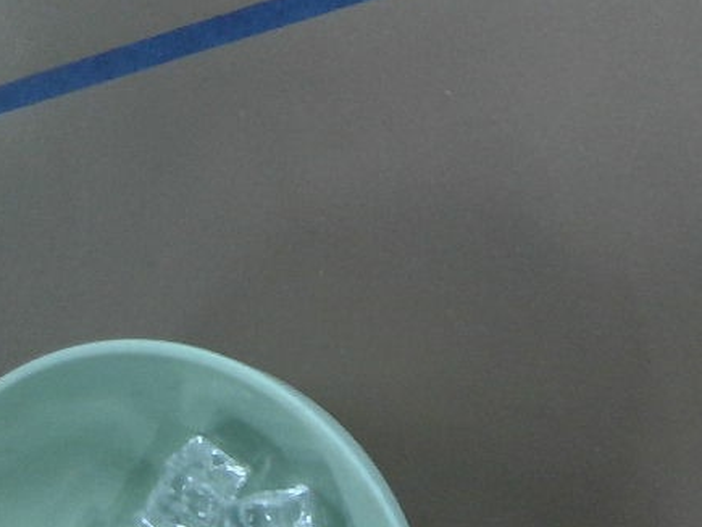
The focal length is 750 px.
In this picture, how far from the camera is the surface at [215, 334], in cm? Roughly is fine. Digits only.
23
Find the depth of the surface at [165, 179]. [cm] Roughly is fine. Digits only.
24
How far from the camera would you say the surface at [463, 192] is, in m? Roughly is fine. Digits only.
0.21
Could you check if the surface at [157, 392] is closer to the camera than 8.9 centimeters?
no
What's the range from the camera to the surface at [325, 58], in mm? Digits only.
224
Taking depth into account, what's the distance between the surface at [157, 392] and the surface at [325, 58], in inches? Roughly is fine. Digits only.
4
